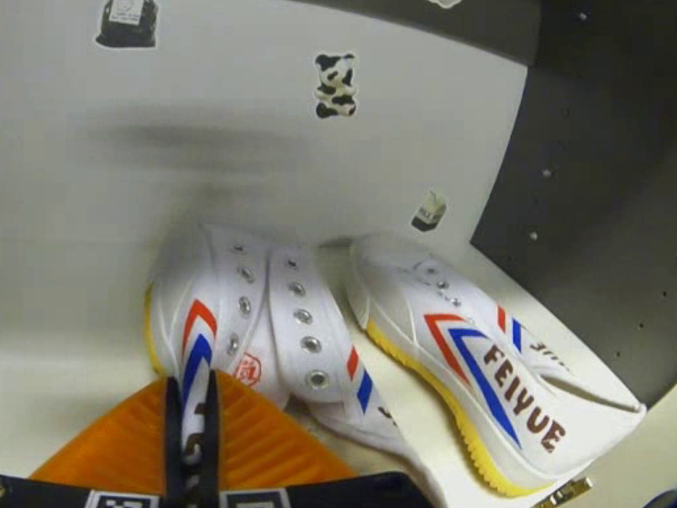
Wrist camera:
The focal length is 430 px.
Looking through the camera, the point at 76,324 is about 7 inches away.
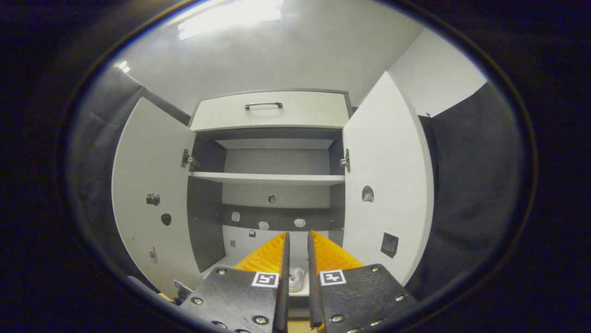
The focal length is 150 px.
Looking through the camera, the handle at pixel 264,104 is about 15 inches away.
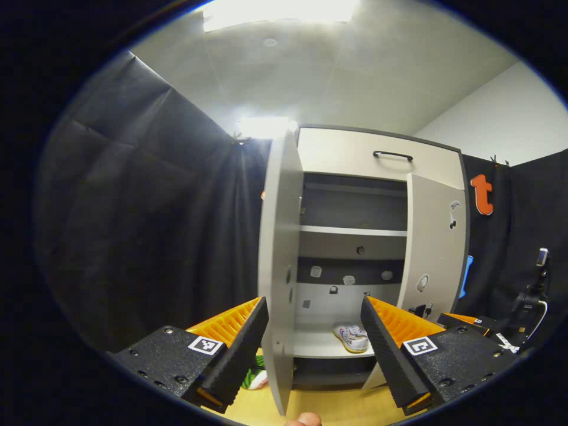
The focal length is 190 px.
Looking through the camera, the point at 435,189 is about 13 inches away.
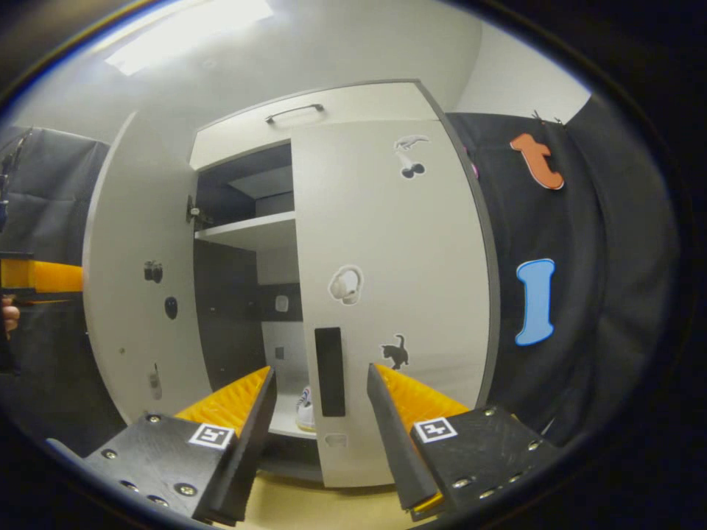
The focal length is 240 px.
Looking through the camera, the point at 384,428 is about 4 inches away.
